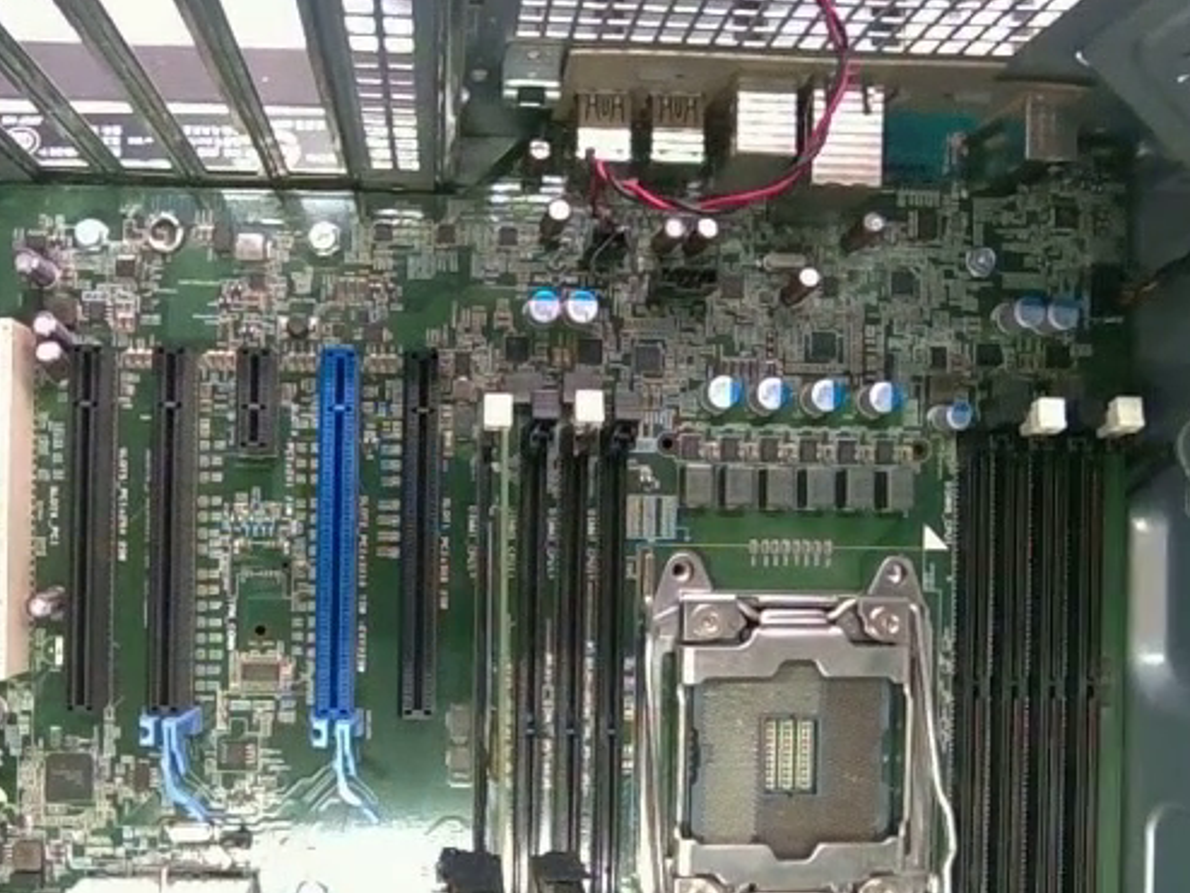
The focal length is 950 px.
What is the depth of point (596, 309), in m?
0.235
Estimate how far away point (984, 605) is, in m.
0.244
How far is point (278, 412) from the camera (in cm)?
24.0
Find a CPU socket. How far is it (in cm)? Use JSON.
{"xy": [788, 752], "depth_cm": 24.2}
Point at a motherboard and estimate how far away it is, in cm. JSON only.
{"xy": [350, 535], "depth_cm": 23.6}
